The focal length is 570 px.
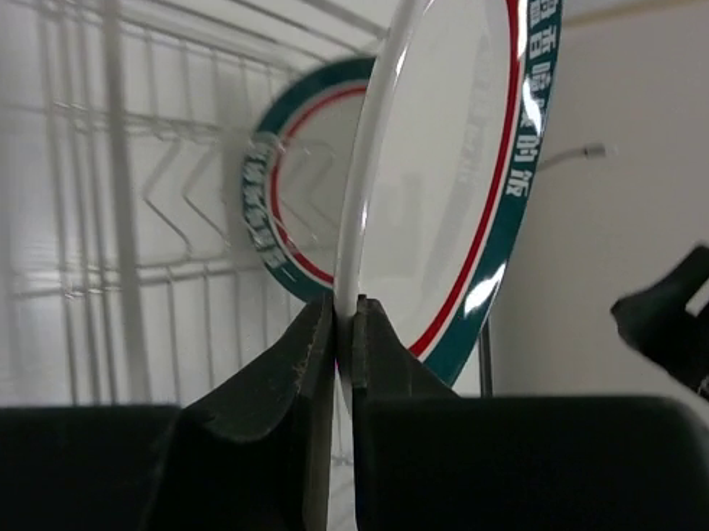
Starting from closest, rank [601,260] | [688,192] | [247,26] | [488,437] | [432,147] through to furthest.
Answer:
[488,437]
[432,147]
[247,26]
[688,192]
[601,260]

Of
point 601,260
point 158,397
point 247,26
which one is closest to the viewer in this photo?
point 158,397

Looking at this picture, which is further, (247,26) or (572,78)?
(572,78)

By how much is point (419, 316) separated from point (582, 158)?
0.925 metres

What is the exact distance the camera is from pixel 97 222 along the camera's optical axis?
1.183ft

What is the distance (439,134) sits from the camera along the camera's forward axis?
7.58 inches

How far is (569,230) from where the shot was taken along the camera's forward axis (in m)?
1.036

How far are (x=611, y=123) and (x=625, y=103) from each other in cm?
4.2

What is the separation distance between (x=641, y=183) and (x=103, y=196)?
904mm

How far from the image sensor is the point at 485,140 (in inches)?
8.69

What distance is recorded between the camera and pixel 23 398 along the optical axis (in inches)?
12.71

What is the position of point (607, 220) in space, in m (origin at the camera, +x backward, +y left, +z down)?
(-1.001, -0.456, -0.082)

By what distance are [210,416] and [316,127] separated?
0.406 meters

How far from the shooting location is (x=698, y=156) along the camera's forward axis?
0.916m

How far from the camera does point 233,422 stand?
70mm

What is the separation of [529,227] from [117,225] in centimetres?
86.0

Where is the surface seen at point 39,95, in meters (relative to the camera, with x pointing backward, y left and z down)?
(-0.331, 0.186, -0.100)

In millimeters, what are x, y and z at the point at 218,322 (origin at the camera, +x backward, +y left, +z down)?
(-445, 105, 44)

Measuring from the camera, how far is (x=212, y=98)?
0.446 meters

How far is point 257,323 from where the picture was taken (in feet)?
1.579

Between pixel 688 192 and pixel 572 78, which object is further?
pixel 572 78

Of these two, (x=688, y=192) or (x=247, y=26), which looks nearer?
(x=247, y=26)

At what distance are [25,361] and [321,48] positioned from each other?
1.317 ft
